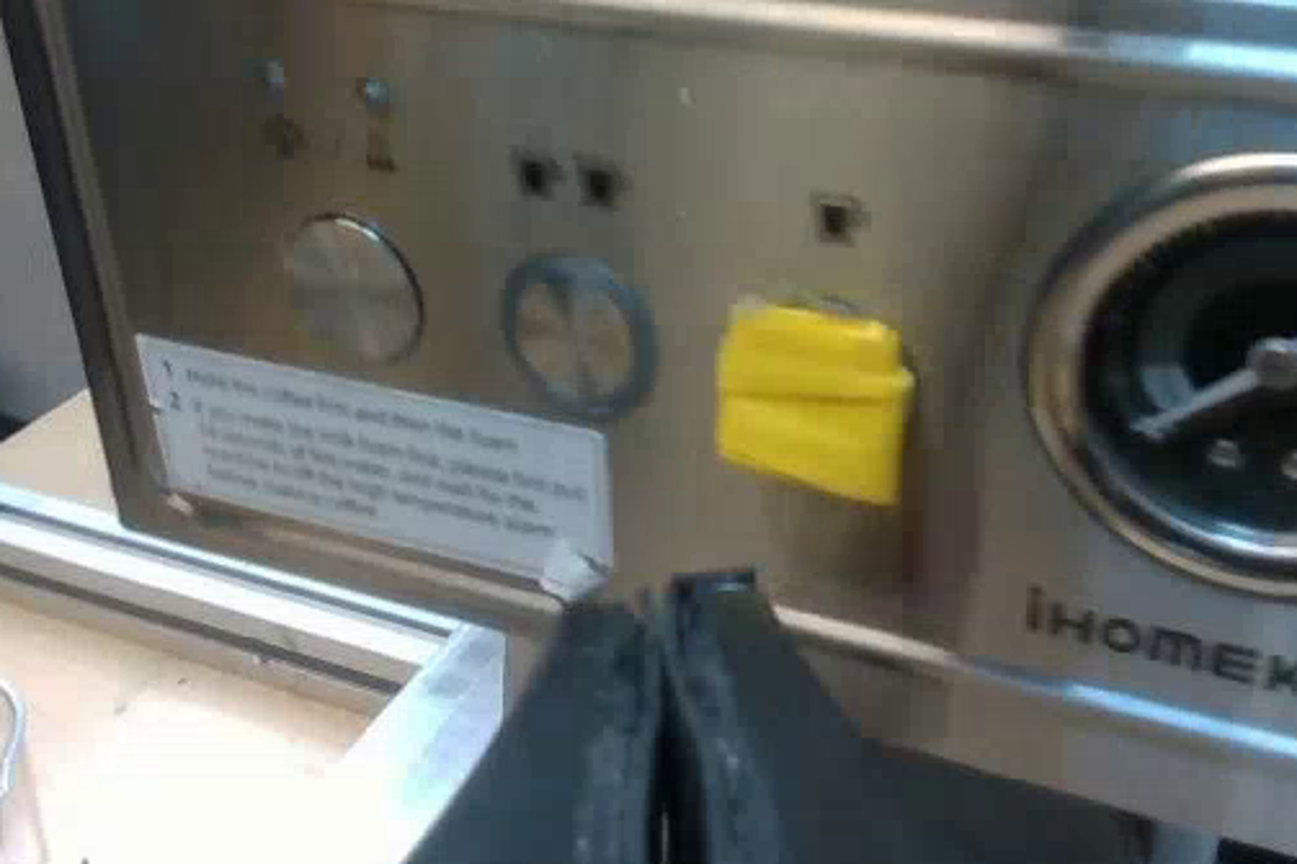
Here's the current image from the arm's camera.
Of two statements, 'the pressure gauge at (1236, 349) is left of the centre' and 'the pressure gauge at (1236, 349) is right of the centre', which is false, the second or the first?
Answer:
the first
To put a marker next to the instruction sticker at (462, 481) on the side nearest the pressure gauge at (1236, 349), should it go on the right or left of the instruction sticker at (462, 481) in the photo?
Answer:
right
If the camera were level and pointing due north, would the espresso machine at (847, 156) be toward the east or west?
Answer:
east
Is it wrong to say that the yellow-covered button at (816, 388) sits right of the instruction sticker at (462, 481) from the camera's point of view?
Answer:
no
